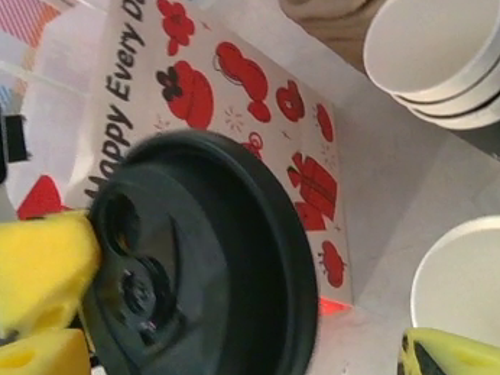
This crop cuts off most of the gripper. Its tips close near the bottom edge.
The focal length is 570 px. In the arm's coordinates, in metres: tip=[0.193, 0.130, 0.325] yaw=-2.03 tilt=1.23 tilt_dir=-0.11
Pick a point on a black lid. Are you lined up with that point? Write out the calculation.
Black lid: at (197, 280)
Going straight down, the gripper lands: right of the picture
Error right in the picture ~ -0.037 m
Error up in the picture ~ 0.031 m
Picture right, in the arm's axes = (cos(yaw), sin(yaw)) = (cos(-2.03), sin(-2.03)) = (-0.443, -0.896)
Picture up, in the arm's axes = (-sin(yaw), cos(yaw)) = (0.896, -0.443)
Move = error right * picture right + error up * picture up = -0.037 * (-0.443, -0.896) + 0.031 * (0.896, -0.443) = (0.044, 0.019) m
New position = tip + move = (0.193, 0.130) + (0.044, 0.019) = (0.237, 0.149) m
Length of the move = sqrt(0.044**2 + 0.019**2) = 0.048 m
Lined up (within 0.02 m)? 0.048 >= 0.02, so no
